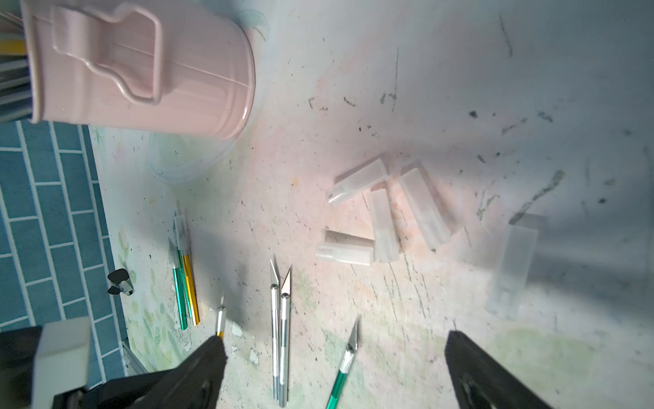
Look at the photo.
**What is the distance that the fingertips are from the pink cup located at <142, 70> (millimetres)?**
166 mm

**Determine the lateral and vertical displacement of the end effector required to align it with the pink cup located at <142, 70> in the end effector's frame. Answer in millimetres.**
left 106 mm / up 96 mm

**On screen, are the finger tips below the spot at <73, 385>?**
no

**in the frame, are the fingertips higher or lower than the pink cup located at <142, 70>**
lower

